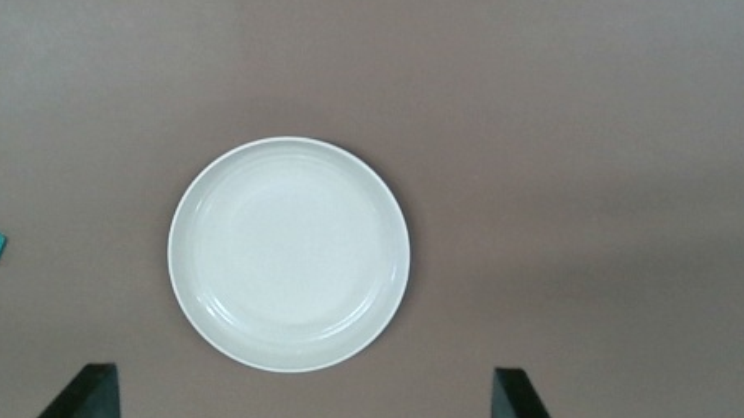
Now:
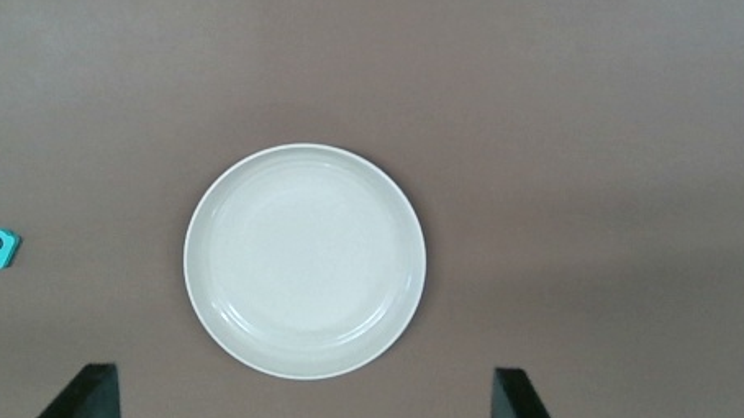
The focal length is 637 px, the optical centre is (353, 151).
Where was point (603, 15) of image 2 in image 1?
[583, 1]
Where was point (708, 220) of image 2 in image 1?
[693, 204]
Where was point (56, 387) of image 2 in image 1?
[46, 386]
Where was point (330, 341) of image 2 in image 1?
[317, 334]
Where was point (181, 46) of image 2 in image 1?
[160, 43]
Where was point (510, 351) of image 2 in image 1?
[499, 342]
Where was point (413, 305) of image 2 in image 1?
[399, 296]
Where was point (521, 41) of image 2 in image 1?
[501, 29]
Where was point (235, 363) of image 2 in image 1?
[223, 358]
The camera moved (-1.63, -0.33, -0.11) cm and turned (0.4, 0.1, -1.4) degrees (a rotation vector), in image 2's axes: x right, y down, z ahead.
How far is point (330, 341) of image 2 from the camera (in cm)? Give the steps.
Same point in image 1: (317, 334)
Lens distortion: small
Without the rotation = (317, 334) rotated by (-0.4, -0.1, 1.4) degrees = (311, 338)
Disparity in x = 311 - 330 = -19 px
Pixels from centre = 311 - 353 = -42 px
Depth = (focal length * move right - pixels from centre * move ahead) / disparity = (637 * (-1.63) - (-42) * (-0.11)) / (-19) = (-1038.31 - 4.62) / (-19) = -1042.93 / (-19) = 54.9 cm
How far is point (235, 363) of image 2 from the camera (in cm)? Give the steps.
Same point in image 1: (223, 358)
Lens distortion: small
Without the rotation = (223, 358) rotated by (-0.4, -0.1, 1.4) degrees = (216, 360)
Disparity in x = 216 - 235 = -19 px
Pixels from centre = 216 - 353 = -137 px
Depth = (focal length * move right - pixels from centre * move ahead) / disparity = (637 * (-1.63) - (-137) * (-0.11)) / (-19) = (-1038.31 - 15.07) / (-19) = -1053.38 / (-19) = 55.4 cm
